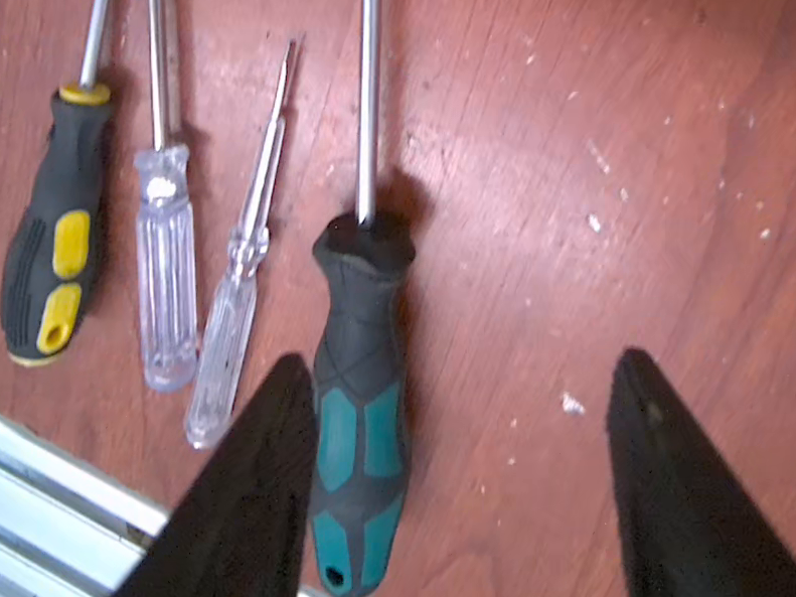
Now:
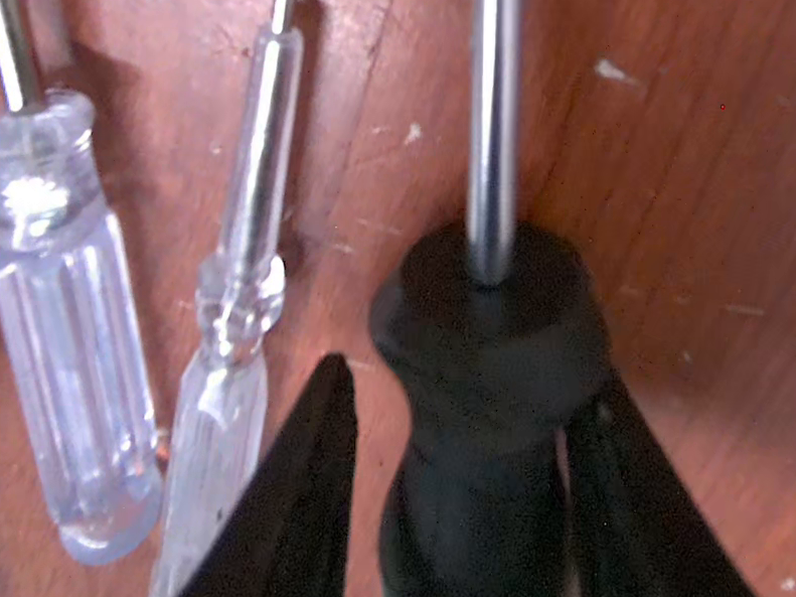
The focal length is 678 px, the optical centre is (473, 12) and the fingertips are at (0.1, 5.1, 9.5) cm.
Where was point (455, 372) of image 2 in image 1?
[352, 257]
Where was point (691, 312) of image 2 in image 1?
[455, 261]
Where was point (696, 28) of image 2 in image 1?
[448, 125]
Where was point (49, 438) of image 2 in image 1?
[149, 315]
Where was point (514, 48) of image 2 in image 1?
[371, 129]
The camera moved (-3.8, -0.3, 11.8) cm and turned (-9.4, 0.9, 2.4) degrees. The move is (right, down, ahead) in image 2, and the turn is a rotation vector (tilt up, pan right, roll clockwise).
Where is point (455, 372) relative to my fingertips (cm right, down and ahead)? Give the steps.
Match in image 1: (352, 257)
Lens distortion: small
Without the rotation = (352, 257) rotated by (9.4, -0.9, -2.4) degrees = (354, 143)
Parallax in y = 143 - 372 = -229 px
Pixels from centre = 143 - 12 = 131 px
Depth = (focal length · move down - pixels from centre · move ahead) / parallax = (678 · (-0.3) - 131 · 11.8) / (-229) = (-203.4 - 1545.8) / (-229) = -1749.2 / (-229) = 7.6 cm
Right of the camera ≈ -0.2 cm
Down from the camera ≈ 3.8 cm
From the fingertips = (right, down, depth) - fingertips = (-0.2, 3.8, 7.6) - (0.1, 5.1, 9.5) = (-0.3, -1.3, -1.9) cm
If I closed now, would that point be between the fingertips? no
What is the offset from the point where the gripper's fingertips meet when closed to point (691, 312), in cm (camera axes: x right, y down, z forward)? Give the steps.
Match in image 1: (455, 261)
Lens distortion: small
Without the rotation = (455, 261) rotated by (9.4, -0.9, -2.4) degrees = (453, 142)
Parallax in x = 453 - 691 = -238 px
Pixels from centre = 453 - 473 = -20 px
Depth = (focal length · move right - pixels from centre · move ahead) / parallax = (678 · (-3.8) - (-20) · 11.8) / (-238) = (-2576.4 - (-236)) / (-238) = -2340.4 / (-238) = 9.8 cm
Right of the camera ≈ 3.2 cm
Down from the camera ≈ 4.1 cm
From the fingertips = (right, down, depth) - fingertips = (3.2, 4.1, 9.8) - (0.1, 5.1, 9.5) = (3.1, -1.0, 0.3) cm
If I closed now, would that point be between the fingertips? maybe
